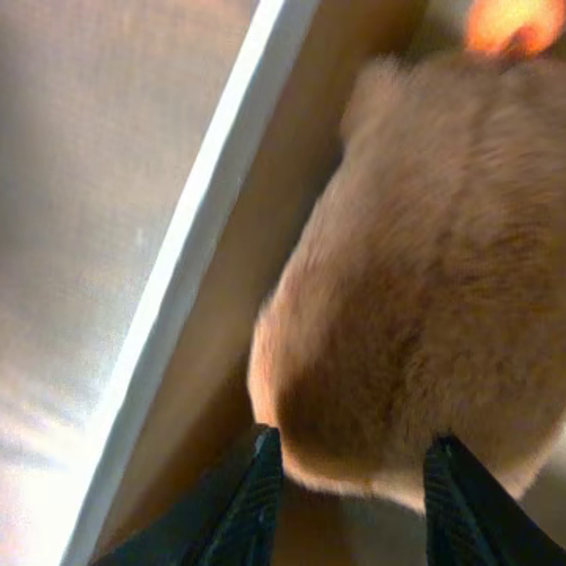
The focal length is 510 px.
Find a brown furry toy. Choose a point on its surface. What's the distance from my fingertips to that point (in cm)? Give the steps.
Where the fingertips would meet: at (344, 468), depth: about 9.5 cm
Brown furry toy: at (453, 269), depth: about 10.5 cm
Forward = object depth - fingertip depth = 10.5 - 9.5 = 1.0 cm
Right of the fingertips: about 2.2 cm
Down from the fingertips: about -3.7 cm
Straight-line distance = sqrt(forward^2 + right^2 + down^2) = sqrt(1.0^2 + 2.2^2 + (-3.7)^2) = 4.4 cm
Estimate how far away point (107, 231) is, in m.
0.19
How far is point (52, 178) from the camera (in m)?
0.19
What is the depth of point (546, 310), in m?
0.10
